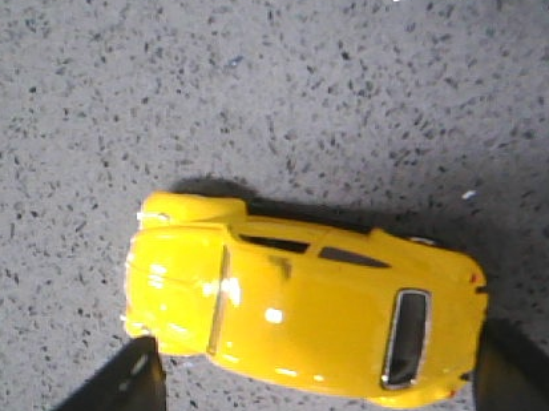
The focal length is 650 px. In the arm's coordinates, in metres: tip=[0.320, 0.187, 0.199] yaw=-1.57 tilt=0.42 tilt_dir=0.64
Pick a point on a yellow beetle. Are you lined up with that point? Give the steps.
Yellow beetle: at (319, 307)
Going straight down, the gripper lands at: (380, 321)
Error right in the image ≈ -0.015 m
Error up in the image ≈ 0.004 m
Image right, in the arm's axes = (cos(yaw), sin(yaw)) = (cos(-1.57), sin(-1.57)) = (0.001, -1.000)
Image up, in the arm's axes = (-sin(yaw), cos(yaw)) = (1.000, 0.001)
Move = error right × image right + error up × image up = -0.015 × (0.001, -1.000) + 0.004 × (1.000, 0.001) = (0.004, 0.015) m
New position = tip + move = (0.320, 0.187) + (0.004, 0.015) = (0.324, 0.202) m
Length of the move = √(0.004² + 0.015²) = 0.016 m
Lined up (within 0.02 m)? 0.016 < 0.02, so yes
